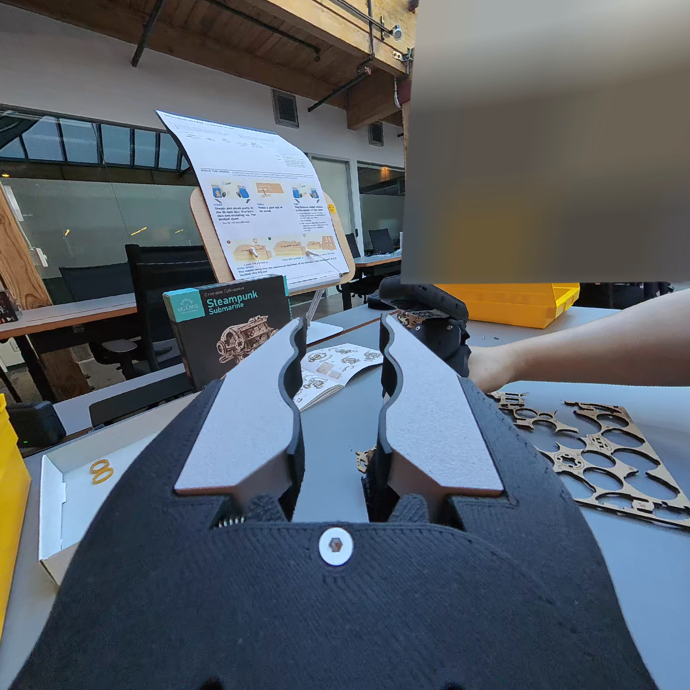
Question: Determine whether the surface at <89, 203> is positioned farther from the camera than the surface at <235, 312>.
Answer: yep

Question: Could you estimate how far the surface at <105, 366> is from the camera? Reply in plain English.
Answer: Looks like 2765 millimetres.

Question: What distance is the surface at <156, 449> from the camera at? Reply in plain English.
Answer: The surface at <156, 449> sits about 72 millimetres away.

Question: what depth is the surface at <73, 222> at
Reply in plain English.
Answer: Maybe 3185 millimetres.

Question: Work out how much farther the surface at <565, 317> lies from the camera than the surface at <122, 621> does. Reply in plain English.
Answer: My estimate is 620 millimetres.

